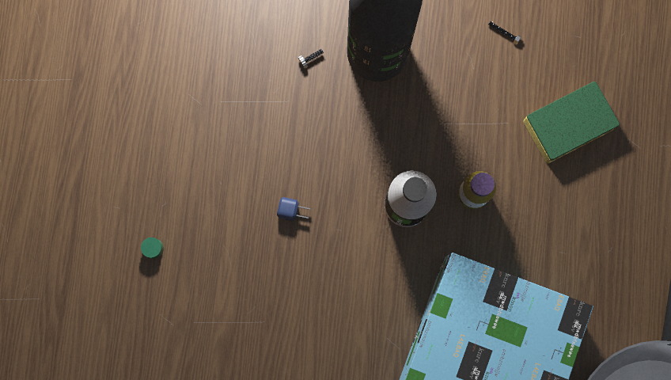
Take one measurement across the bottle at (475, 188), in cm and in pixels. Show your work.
Actual span ≈ 4.2 cm
Edges: (465, 179), (488, 201)
Span in pixels = √((488 - 465)² + (201 - 179)²) = 32 px
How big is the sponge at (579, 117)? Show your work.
Actual span ≈ 11.5 cm
Edges: (534, 141), (608, 103)
Span in pixels = √((608 - 534)² + (141 - 103)²) = 83 px
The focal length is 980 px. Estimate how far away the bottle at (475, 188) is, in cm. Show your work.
Distance from the camera = focal length · actual span / span in pixels = 980 · 4.2 / 32 = 128.6 cm
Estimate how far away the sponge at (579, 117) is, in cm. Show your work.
Distance from the camera = focal length · actual span / span in pixels = 980 · 11.5 / 83 = 135.8 cm
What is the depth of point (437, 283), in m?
1.312
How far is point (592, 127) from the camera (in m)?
1.354
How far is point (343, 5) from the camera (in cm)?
141.4
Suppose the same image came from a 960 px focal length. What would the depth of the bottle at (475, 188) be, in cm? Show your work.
Distance from the camera = focal length · actual span / span in pixels = 960 · 4.2 / 32 = 126.0 cm
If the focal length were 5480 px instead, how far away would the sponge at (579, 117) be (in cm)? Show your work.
Distance from the camera = focal length · actual span / span in pixels = 5480 · 11.5 / 83 = 759.3 cm
